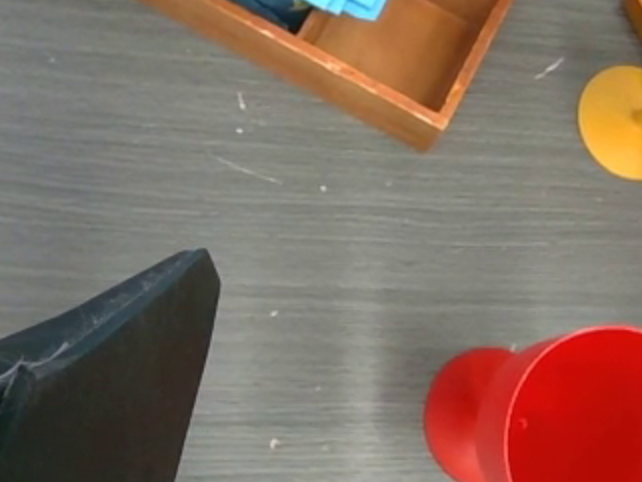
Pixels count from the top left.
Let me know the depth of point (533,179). 17.6 inches
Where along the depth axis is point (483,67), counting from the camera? 18.0 inches
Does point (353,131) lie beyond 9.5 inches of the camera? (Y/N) Y
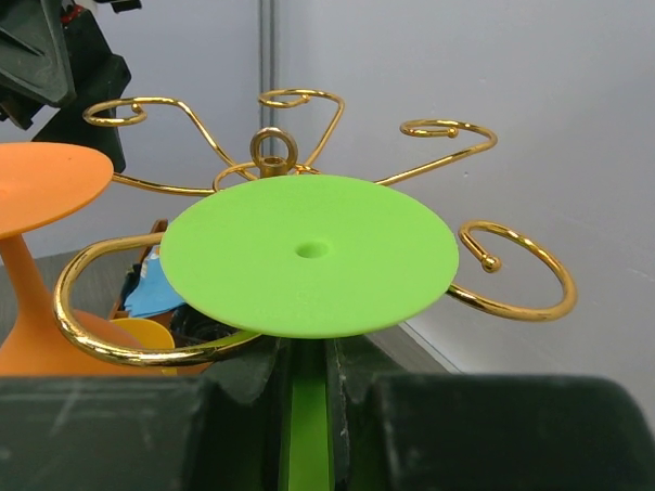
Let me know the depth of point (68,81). 9.1 inches
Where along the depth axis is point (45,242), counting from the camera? 28.9 inches
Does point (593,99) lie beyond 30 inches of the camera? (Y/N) N
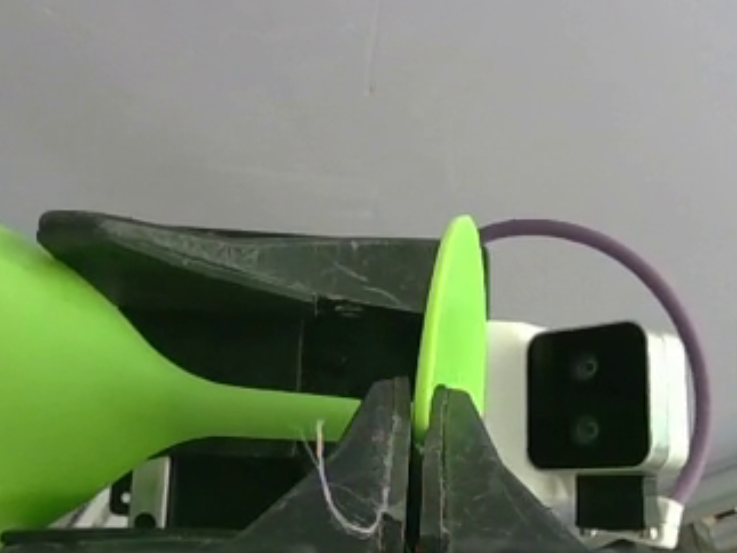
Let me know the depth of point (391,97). 25.9 inches
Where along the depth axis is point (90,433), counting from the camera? 6.6 inches
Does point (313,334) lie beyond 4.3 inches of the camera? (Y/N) Y
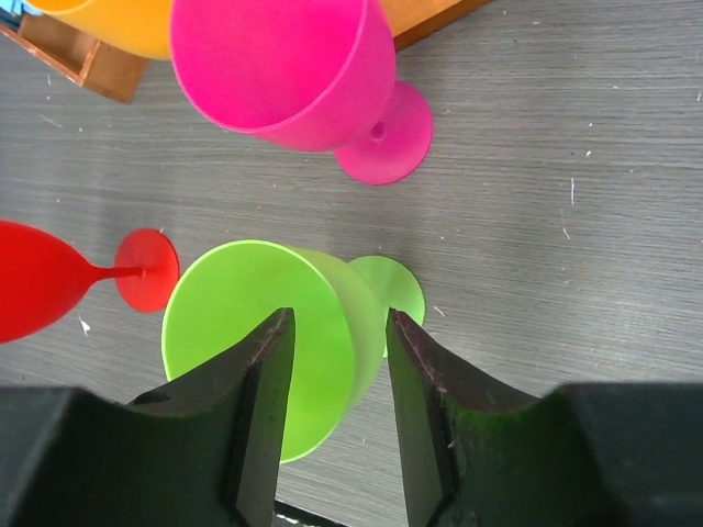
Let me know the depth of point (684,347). 9.9 inches
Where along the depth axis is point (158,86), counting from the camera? 14.8 inches
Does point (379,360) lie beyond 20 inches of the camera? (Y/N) N
